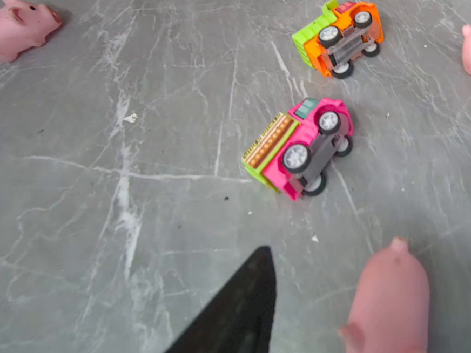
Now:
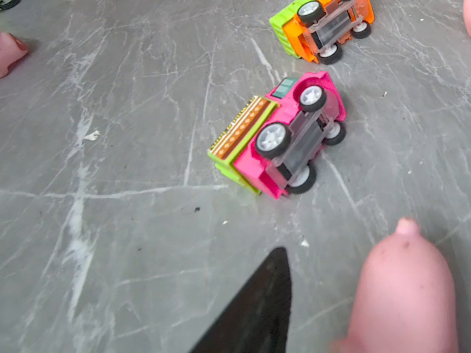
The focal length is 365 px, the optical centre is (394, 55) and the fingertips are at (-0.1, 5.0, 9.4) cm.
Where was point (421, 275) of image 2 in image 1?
[407, 284]
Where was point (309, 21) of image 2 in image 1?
[327, 44]
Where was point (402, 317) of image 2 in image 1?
[391, 312]
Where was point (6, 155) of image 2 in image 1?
[54, 126]
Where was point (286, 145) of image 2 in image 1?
[307, 164]
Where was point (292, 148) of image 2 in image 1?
[311, 165]
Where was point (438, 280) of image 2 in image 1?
[419, 289]
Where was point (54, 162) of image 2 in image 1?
[99, 138]
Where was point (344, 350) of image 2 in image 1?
[344, 329]
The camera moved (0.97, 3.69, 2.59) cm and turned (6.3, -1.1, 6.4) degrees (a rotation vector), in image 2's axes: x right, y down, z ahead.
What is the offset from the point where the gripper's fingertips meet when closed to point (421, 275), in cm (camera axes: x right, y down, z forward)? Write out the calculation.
Match in image 1: (407, 284)
Lens distortion: small, but non-square pixels can throw off triangulation
Depth: about 10.2 cm
Right of the camera: about 0.8 cm
Down from the camera: about 5.8 cm
From the fingertips = (right, down, depth) - fingertips = (0.8, 5.8, 10.2) - (-0.1, 5.0, 9.4) = (0.9, 0.8, 0.8) cm
Between the fingers? yes
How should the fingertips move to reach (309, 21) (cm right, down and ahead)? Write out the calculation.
Match in image 1: (327, 44)
Lens distortion: small
Corrected for the turn = (327, 44) rotated by (-6.3, 1.1, -6.4) degrees = (335, 91)
Shift in y = 91 - 21 = 70 px
Pixels from centre = 91 - 55 = 36 px
Depth = (focal length * move down - pixels from centre * move ahead) / shift = (365 * 3.69 - 36 * 2.59) / 70 = (1346.85 - 93.24) / 70 = 1253.61 / 70 = 17.9 cm
Right of the camera = (x - centre x) * depth / focal length = (309 - 394) * 17.9 / 365 = -4.2 cm
Down from the camera = (y - centre y) * depth / focal length = (21 - 55) * 17.9 / 365 = -1.7 cm
From the fingertips = (right, down, depth) - fingertips = (-4.2, -1.7, 17.9) - (-0.1, 5.0, 9.4) = (-4.1, -6.7, 8.5) cm
Between the fingers? no
